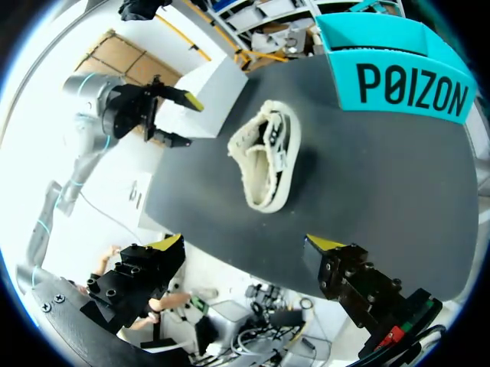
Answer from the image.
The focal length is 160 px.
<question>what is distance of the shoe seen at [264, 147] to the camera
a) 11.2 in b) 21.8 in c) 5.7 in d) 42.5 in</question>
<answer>a</answer>
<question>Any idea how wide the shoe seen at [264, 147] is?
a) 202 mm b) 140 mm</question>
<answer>b</answer>
